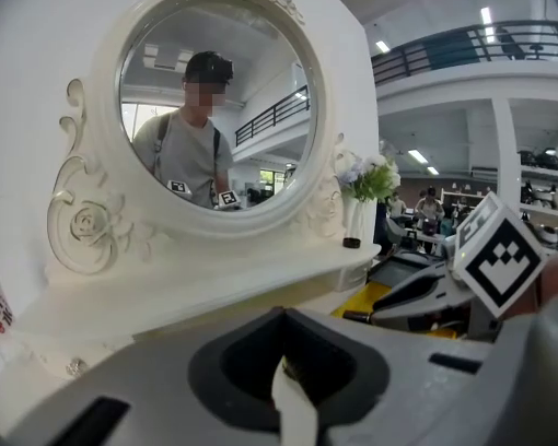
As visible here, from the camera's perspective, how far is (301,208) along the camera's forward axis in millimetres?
395

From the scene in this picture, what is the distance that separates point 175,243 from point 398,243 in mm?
2086

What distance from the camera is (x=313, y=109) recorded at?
15.95 inches

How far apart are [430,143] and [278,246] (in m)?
4.878

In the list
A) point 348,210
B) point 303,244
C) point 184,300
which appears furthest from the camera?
point 348,210

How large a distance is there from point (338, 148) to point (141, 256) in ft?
1.728

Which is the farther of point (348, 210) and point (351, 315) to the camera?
point (348, 210)

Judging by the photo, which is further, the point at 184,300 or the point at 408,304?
the point at 184,300

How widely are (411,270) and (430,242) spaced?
9.690 ft

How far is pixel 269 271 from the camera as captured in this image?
28.3 centimetres

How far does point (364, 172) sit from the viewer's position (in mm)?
456

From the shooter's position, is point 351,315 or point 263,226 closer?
point 351,315

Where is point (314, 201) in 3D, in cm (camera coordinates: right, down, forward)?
(9.1, -5.5, 41.5)

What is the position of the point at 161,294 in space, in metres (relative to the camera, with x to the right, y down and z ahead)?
(-0.163, 0.098, 0.191)

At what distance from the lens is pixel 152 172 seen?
0.757 ft

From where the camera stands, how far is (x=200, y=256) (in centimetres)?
28.2

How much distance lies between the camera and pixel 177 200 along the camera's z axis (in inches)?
9.78

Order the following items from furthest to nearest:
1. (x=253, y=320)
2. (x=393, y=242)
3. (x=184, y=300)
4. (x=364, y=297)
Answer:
1. (x=393, y=242)
2. (x=364, y=297)
3. (x=184, y=300)
4. (x=253, y=320)

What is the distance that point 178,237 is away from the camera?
254mm

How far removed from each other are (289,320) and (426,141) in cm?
484.8

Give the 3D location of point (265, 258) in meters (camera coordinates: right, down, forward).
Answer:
(-0.029, 0.075, 0.344)

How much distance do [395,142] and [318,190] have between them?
14.553ft

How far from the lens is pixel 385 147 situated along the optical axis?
3.429m
